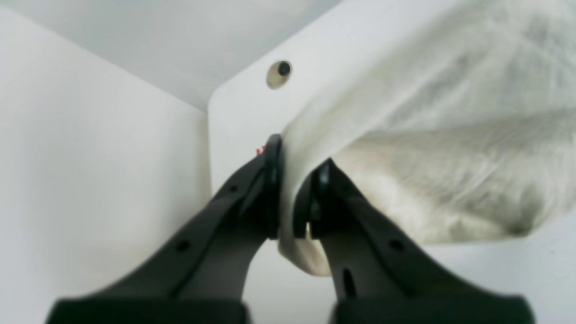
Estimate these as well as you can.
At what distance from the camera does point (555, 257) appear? 0.238 meters.
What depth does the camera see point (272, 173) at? 0.094 meters.
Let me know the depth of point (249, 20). 0.533 meters.
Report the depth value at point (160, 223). 0.593 meters.
